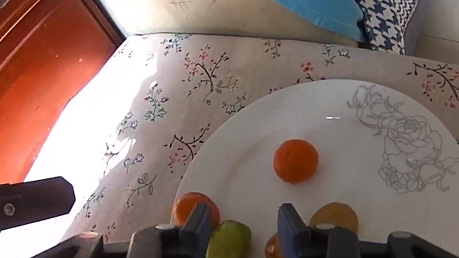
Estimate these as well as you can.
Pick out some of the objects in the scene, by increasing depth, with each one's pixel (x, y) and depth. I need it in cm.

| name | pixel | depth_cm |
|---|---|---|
| brown round fruit | [338, 214] | 19.3 |
| orange fruit | [295, 161] | 23.2 |

